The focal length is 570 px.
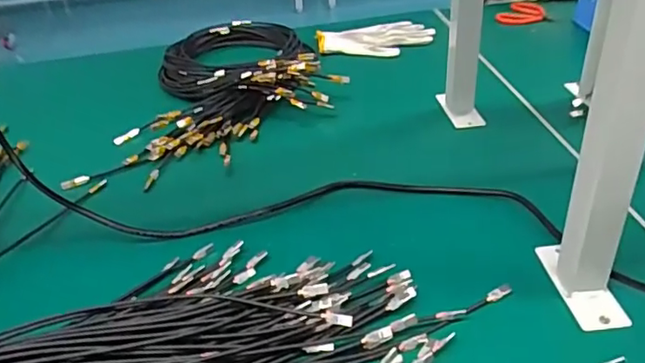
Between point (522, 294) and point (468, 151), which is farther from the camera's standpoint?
point (468, 151)

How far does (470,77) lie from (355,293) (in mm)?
367

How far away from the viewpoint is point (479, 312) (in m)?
0.459

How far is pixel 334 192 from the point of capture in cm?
61.0

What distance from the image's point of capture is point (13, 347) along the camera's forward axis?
1.445 ft

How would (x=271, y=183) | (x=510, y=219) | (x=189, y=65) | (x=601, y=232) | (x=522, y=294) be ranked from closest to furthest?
(x=601, y=232)
(x=522, y=294)
(x=510, y=219)
(x=271, y=183)
(x=189, y=65)

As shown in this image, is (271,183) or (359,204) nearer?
(359,204)

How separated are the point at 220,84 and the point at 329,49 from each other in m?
0.224

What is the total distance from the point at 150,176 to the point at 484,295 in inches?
16.46

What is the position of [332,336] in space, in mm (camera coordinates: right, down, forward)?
(8, 122, 448)

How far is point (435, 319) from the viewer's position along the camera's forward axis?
453mm

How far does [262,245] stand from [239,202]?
0.131 m

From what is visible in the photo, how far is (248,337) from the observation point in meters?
0.446

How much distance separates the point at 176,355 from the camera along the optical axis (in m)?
0.435

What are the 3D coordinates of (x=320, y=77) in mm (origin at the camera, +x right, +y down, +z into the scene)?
(-3, -149, 814)

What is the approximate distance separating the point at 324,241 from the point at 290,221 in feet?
0.149

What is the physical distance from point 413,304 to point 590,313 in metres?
0.140

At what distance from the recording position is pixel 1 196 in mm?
690

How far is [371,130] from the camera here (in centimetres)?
74.9

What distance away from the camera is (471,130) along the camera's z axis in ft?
2.399

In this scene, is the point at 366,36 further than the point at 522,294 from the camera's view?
Yes

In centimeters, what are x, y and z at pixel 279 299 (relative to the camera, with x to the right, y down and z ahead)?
(-3.5, 9.6, 46.5)

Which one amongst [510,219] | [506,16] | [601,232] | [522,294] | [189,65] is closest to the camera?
[601,232]
